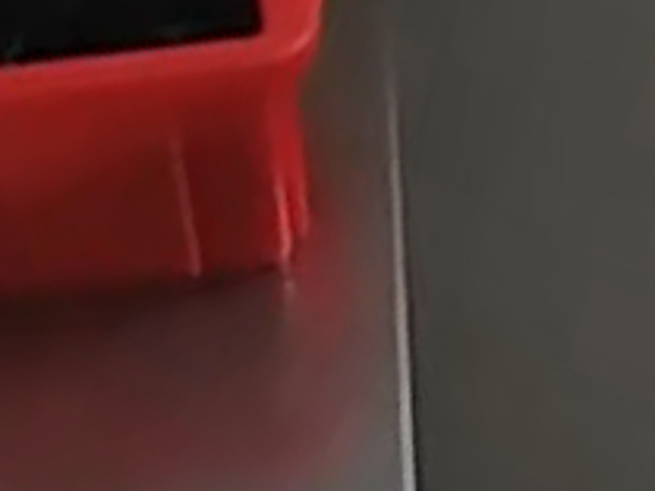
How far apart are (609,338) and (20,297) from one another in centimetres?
39.8

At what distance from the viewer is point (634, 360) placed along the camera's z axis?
803mm

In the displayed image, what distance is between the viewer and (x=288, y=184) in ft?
1.421

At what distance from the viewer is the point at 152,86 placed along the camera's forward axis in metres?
0.407

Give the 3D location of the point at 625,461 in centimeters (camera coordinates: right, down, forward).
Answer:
(11.2, 8.1, 81.1)

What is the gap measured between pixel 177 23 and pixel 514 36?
0.385 meters

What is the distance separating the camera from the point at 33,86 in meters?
0.406

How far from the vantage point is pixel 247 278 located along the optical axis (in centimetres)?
44.5

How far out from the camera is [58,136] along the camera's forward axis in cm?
41.5

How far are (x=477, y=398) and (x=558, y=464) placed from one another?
0.133 ft

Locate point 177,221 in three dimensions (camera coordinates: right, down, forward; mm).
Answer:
(-31, -5, 433)

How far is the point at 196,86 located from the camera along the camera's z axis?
0.407 meters

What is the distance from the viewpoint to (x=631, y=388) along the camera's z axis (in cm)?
80.6

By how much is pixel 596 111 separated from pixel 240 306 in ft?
1.313

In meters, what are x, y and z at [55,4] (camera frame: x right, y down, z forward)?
(-0.060, -0.053, 0.463)

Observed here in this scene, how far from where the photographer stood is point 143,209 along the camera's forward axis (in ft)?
1.410
